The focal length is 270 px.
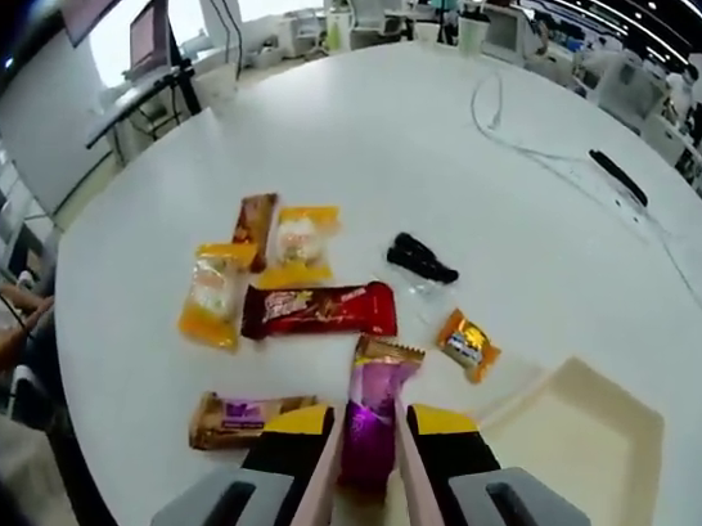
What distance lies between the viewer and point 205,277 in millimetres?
170

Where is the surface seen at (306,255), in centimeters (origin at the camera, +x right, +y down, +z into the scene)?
(-3.0, -0.5, 18.3)

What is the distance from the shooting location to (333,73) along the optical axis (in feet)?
1.481

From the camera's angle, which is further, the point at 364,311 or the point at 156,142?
the point at 156,142

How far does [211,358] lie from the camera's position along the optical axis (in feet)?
0.519

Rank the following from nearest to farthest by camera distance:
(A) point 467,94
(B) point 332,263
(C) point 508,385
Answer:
(C) point 508,385 → (B) point 332,263 → (A) point 467,94

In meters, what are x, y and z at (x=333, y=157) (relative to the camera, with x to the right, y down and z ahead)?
(-0.019, -0.108, 0.265)

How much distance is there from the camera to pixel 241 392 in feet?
0.474

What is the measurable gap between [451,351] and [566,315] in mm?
99

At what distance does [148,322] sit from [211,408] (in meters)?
0.110

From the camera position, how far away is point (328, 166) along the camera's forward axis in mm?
257

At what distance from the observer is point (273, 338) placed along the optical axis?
163 millimetres

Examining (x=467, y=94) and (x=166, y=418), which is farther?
(x=467, y=94)

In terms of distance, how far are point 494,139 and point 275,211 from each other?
0.873 ft

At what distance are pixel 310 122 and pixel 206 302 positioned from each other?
0.861ft

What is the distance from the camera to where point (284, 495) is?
4.6 cm

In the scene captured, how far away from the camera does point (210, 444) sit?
110 millimetres

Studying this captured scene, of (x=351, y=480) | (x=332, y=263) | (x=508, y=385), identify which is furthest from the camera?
(x=332, y=263)

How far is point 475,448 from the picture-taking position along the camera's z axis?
64mm

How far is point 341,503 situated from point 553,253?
0.234 metres

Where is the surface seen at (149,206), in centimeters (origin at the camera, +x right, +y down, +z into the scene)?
(-25.3, -7.4, 26.7)

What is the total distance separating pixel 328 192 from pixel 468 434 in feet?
0.688

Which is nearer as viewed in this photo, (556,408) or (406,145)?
(556,408)
